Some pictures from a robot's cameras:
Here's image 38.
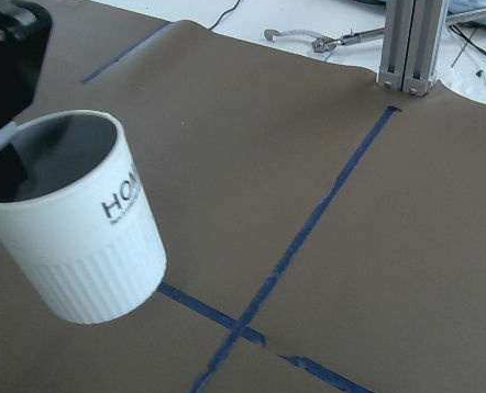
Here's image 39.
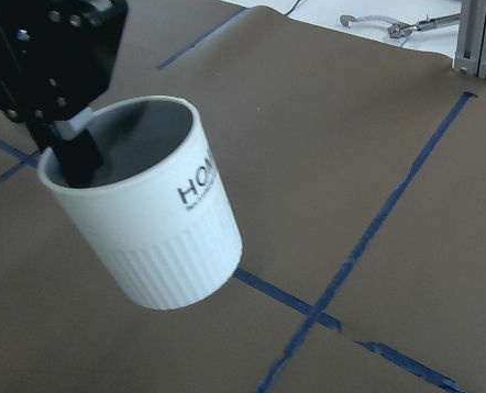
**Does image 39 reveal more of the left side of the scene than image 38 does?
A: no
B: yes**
B

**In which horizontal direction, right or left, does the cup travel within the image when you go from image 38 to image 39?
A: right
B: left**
A

